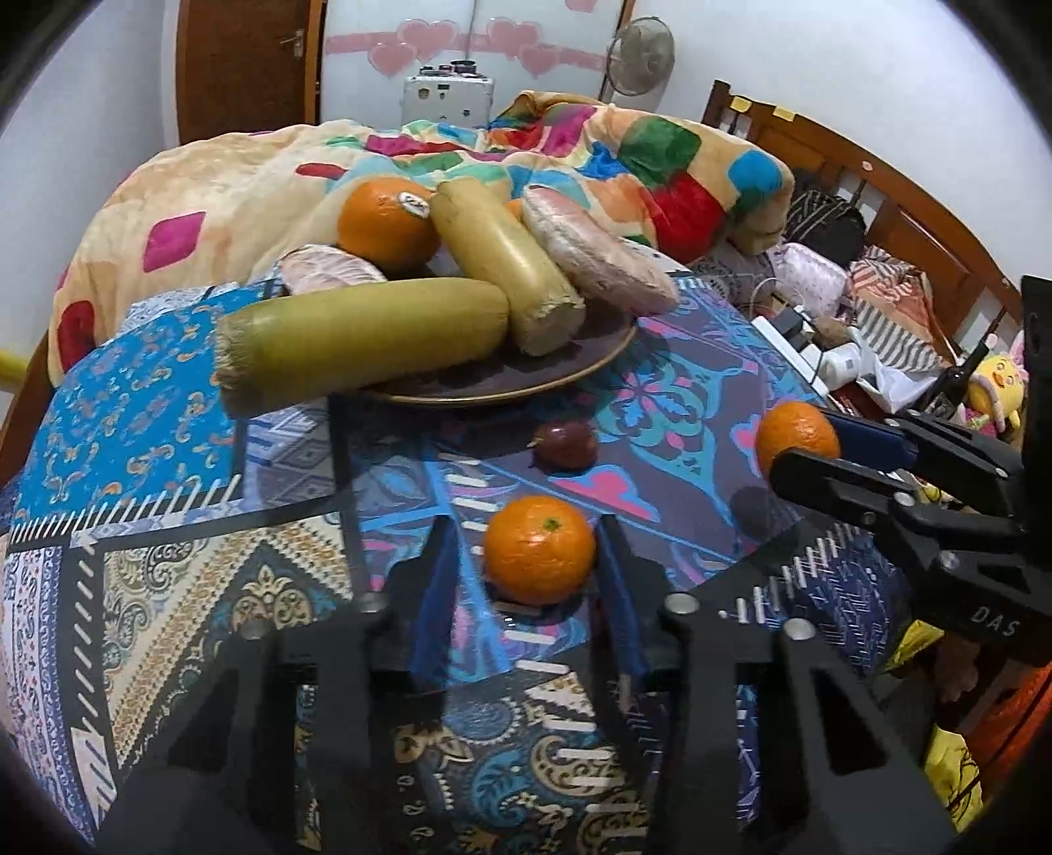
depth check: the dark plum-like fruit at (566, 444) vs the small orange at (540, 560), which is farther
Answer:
the dark plum-like fruit
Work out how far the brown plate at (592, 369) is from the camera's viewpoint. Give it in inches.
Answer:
6.2in
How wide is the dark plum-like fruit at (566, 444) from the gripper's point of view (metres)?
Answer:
0.025m
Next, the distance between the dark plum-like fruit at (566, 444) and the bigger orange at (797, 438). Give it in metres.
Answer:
0.084m
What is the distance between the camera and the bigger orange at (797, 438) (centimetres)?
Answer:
11.6cm
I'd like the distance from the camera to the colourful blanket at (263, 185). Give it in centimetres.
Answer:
36.4cm
